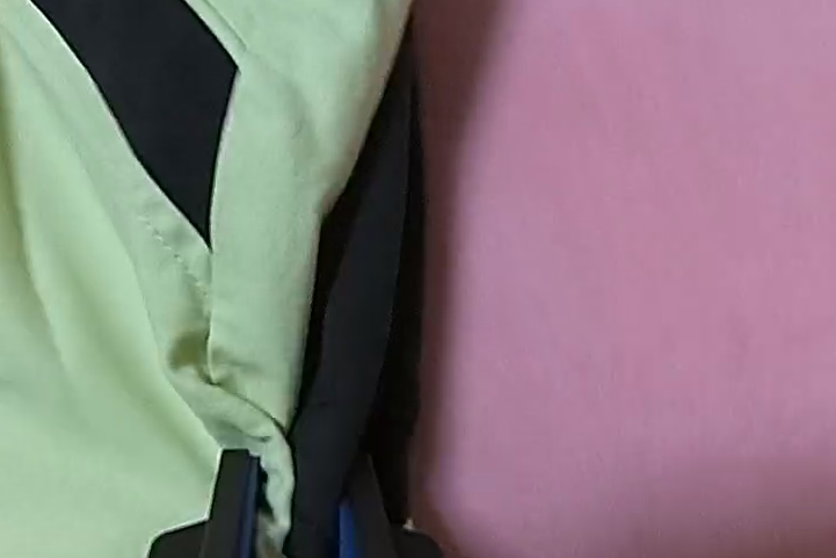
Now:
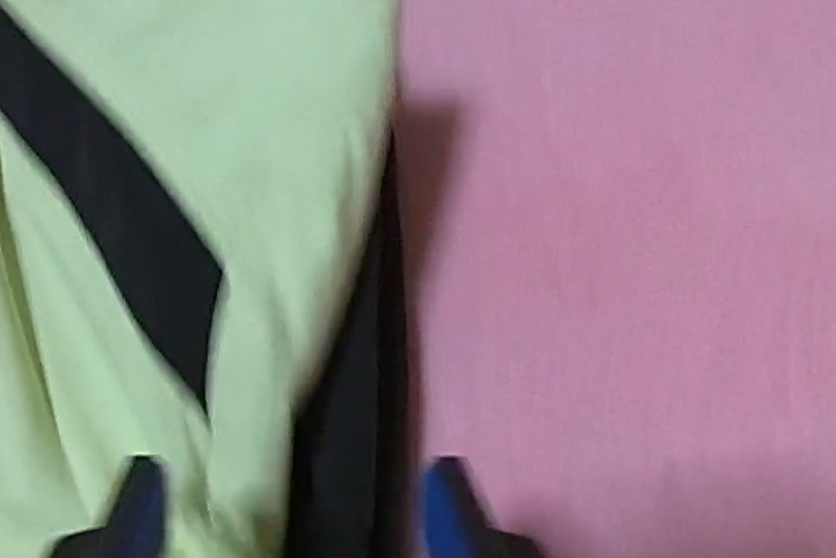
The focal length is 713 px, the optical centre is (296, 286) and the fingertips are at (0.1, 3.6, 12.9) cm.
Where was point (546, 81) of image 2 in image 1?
out of view
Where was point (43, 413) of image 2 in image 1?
[18, 258]
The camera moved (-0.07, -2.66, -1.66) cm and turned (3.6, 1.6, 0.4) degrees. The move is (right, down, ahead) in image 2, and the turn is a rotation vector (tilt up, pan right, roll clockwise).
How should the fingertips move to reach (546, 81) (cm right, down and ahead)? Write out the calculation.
Match in image 1: out of view, so can't triangulate
Depth by eye: about 20.5 cm
Right of the camera: about 7.7 cm
Down from the camera: about -6.4 cm
From the fingertips = (right, down, depth) - fingertips = (7.7, -6.4, 20.5) - (0.1, 3.6, 12.9) = (7.6, -10.0, 7.6) cm
Would the fingertips close on that exact spot? no
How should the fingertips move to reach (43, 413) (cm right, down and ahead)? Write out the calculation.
Match in image 1: (18, 258)
Lens distortion: too large to triangulate
Depth by eye: about 17.7 cm
Right of the camera: about -6.7 cm
Down from the camera: about 3.3 cm
From the fingertips = (right, down, depth) - fingertips = (-6.7, 3.3, 17.7) - (0.1, 3.6, 12.9) = (-6.8, -0.3, 4.8) cm
Would the fingertips close on that exact spot? no
